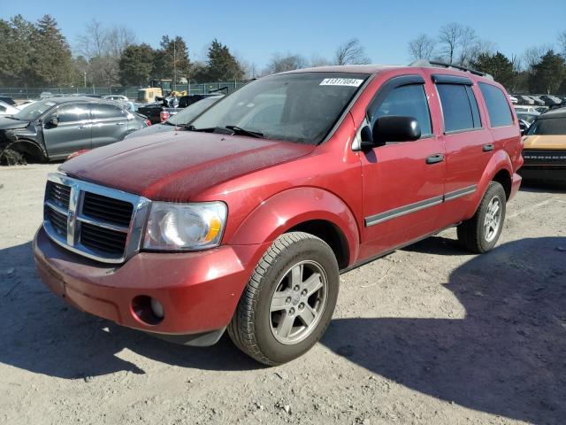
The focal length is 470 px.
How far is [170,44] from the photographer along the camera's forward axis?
252 feet

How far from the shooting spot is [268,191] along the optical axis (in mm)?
2709

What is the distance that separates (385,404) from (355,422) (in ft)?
0.81

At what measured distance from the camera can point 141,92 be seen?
51.3 m

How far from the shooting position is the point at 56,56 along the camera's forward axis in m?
73.6

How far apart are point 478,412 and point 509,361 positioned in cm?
67

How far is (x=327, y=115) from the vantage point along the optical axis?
3.39 meters

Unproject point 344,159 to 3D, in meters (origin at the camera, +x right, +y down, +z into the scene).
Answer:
(0.41, -0.36, 3.17)

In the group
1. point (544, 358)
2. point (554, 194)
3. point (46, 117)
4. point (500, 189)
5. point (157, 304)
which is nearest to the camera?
point (157, 304)

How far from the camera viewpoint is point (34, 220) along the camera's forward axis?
19.8 ft

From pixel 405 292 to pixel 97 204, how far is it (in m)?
2.68

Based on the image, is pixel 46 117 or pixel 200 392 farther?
pixel 46 117

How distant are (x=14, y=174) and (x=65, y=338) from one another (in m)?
7.61

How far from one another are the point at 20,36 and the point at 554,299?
8566cm

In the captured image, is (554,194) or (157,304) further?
(554,194)

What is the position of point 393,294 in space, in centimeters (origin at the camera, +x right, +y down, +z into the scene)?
(97, 71, 409)

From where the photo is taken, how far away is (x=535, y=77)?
68062mm

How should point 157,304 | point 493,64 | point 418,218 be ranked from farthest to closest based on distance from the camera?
point 493,64 > point 418,218 > point 157,304

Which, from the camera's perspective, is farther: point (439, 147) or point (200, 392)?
point (439, 147)

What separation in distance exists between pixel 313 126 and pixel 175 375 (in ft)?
6.23

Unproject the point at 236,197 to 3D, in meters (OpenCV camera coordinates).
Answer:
(-0.25, -0.08, 2.57)

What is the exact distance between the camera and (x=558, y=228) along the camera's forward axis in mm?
6328

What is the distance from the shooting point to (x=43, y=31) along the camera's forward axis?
7594 cm
